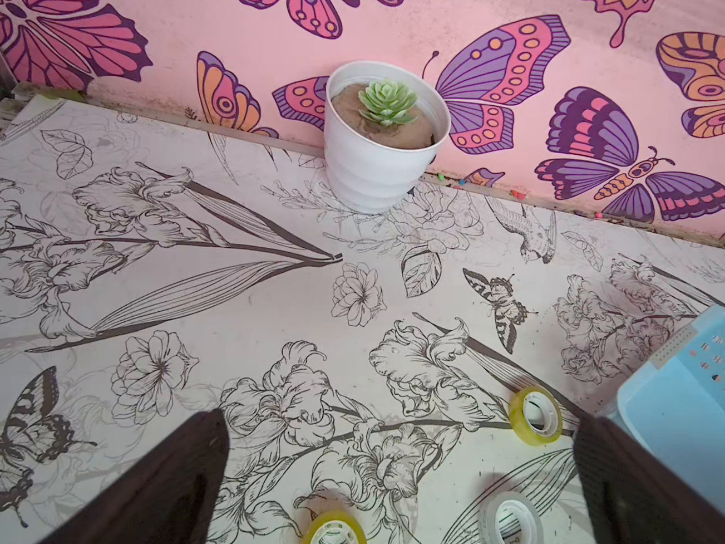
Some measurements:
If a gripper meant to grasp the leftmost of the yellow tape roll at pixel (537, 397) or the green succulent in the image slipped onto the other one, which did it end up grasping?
The yellow tape roll.

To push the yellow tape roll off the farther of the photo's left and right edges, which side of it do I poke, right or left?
Right.

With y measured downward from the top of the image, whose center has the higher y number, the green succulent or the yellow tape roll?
The yellow tape roll.

